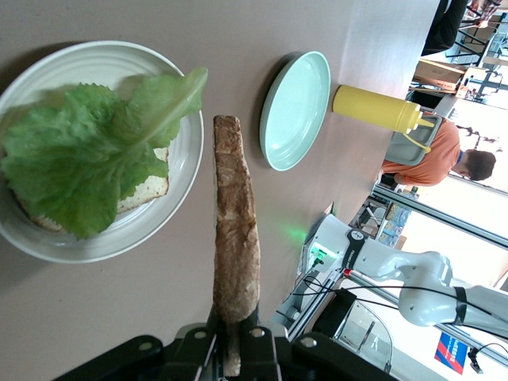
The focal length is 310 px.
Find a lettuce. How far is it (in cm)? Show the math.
Location: (78, 158)
Edge pixels: (24, 204), (181, 77)
Size in the image = √((181 − 24)² + (204 − 77)²) = 202 px
Actual size ≈ 16.6 cm
Depth = focal length × actual size / size in the image = 310 × 16.6 / 202 = 25.5 cm
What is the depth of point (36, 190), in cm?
22.8
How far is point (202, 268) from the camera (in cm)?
51.4
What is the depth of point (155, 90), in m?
0.270
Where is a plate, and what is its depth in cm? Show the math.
Location: (295, 105)
Edge pixels: (274, 168), (313, 51)
Size in the image = √((313 − 274)² + (168 − 51)²) = 123 px
Actual size ≈ 19.5 cm
Depth = focal length × actual size / size in the image = 310 × 19.5 / 123 = 49.1 cm
